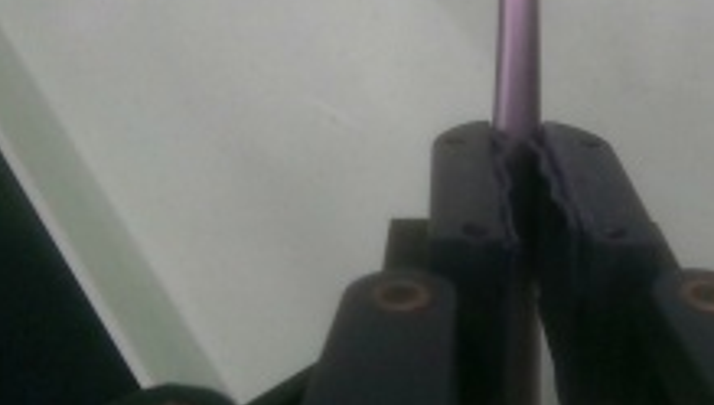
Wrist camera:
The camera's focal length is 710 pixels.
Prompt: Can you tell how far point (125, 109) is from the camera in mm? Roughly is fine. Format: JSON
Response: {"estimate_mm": 175}

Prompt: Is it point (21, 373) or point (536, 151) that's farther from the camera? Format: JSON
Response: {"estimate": "point (21, 373)"}

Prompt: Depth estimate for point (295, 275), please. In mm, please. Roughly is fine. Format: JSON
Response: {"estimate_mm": 157}

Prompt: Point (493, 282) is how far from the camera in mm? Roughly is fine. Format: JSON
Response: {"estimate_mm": 74}

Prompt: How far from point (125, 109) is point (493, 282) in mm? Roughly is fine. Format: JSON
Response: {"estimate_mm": 126}

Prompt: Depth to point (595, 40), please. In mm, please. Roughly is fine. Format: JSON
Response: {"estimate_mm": 132}

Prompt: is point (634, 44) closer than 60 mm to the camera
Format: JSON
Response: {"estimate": false}

